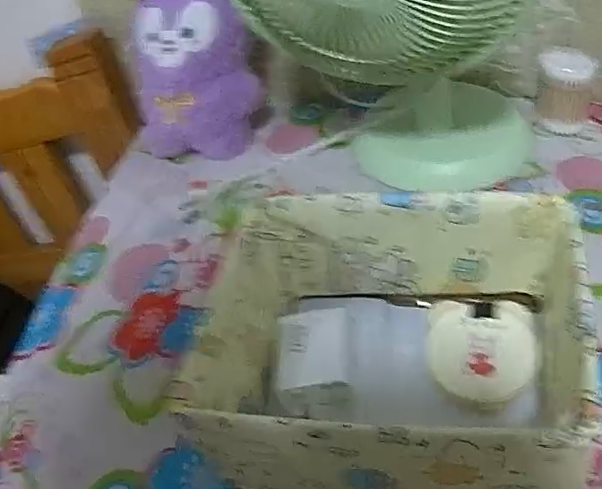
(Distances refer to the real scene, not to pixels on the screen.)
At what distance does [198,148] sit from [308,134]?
4.52 inches

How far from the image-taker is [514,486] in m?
0.225

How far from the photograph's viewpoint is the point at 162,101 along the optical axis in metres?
0.537

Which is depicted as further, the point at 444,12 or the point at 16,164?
the point at 16,164

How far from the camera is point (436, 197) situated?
1.035 feet

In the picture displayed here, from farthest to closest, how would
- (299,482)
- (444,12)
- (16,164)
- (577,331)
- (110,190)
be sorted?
1. (16,164)
2. (110,190)
3. (444,12)
4. (299,482)
5. (577,331)

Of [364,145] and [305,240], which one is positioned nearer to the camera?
[305,240]

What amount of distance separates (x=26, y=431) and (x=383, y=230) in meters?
0.313

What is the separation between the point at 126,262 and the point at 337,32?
27.5cm

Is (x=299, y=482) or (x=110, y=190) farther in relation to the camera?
(x=110, y=190)

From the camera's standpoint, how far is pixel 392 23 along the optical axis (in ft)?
1.086

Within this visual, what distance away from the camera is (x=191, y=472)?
1.077ft

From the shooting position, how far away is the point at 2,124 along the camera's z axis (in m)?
0.662

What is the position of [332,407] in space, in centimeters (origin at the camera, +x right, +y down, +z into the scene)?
(1.8, 9.9, 32.6)

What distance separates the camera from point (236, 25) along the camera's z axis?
1.658 feet

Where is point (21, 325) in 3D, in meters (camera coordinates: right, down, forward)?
(-0.497, 0.118, 0.879)

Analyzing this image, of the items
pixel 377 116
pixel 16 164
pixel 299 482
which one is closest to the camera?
pixel 299 482

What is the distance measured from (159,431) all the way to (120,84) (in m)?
0.435

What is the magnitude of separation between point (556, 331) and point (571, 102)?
29.8 cm

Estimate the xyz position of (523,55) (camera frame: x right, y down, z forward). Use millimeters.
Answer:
(224, -211, 532)

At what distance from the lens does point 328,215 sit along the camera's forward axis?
337mm

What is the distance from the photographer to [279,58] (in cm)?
60.0

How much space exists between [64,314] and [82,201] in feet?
1.164
